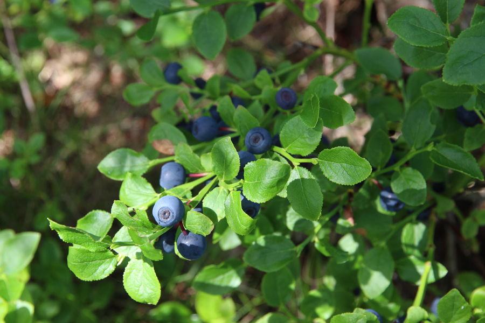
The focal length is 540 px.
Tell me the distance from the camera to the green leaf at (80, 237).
~136 mm
